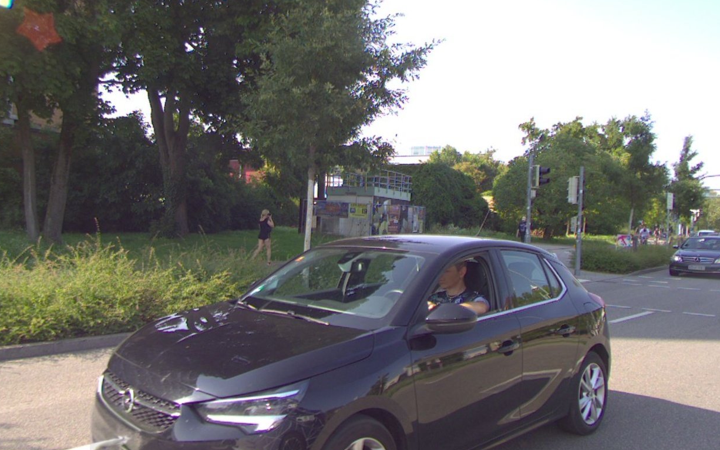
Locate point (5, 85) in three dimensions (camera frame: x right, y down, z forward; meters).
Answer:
(-7.44, -2.84, 11.39)

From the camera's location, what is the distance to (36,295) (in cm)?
667

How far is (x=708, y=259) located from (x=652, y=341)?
15060 mm

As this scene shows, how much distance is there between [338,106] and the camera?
31.9 ft

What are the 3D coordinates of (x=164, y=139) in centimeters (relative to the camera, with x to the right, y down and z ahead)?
(-749, -315, 2159)

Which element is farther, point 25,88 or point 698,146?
point 698,146

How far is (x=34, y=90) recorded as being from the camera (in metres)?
11.8

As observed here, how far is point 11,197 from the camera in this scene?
69.7ft

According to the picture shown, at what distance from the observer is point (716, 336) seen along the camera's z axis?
9.13 meters

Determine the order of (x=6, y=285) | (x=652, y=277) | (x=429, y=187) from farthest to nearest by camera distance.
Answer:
(x=429, y=187) → (x=652, y=277) → (x=6, y=285)

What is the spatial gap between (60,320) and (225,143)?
10.6 m

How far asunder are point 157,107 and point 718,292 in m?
18.4

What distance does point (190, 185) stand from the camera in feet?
81.4

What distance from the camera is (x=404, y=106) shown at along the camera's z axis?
11.2 m

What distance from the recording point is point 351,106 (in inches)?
388

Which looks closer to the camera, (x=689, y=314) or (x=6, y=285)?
(x=6, y=285)

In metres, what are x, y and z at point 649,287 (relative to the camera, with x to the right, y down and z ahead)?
(7.43, 1.58, 16.44)

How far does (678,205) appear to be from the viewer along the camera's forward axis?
35579mm

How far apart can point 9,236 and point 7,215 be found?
4.77 meters

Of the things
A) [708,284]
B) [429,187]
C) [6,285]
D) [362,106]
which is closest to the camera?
[6,285]

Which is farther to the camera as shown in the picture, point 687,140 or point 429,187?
point 429,187

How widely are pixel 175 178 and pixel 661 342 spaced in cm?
1722

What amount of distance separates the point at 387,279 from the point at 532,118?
202 feet
